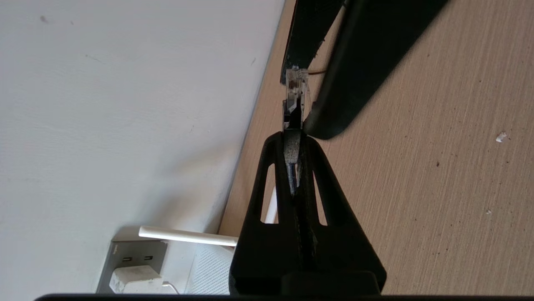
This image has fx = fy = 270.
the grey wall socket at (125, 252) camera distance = 16.1 inches
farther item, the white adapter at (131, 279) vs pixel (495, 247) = The white adapter at (131, 279)
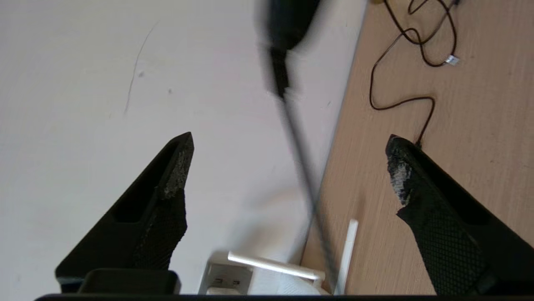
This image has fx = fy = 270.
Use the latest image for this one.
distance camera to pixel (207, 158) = 18.2 inches
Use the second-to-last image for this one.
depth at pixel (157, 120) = 16.2 inches
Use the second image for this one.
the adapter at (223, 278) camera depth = 18.6 inches
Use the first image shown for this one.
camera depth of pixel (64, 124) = 13.2 inches
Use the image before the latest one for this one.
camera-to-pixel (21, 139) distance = 12.3 inches
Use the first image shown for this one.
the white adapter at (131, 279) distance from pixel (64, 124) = 9.1 inches
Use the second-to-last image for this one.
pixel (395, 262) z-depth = 12.5 inches
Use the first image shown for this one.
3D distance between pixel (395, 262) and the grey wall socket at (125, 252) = 14.8 inches
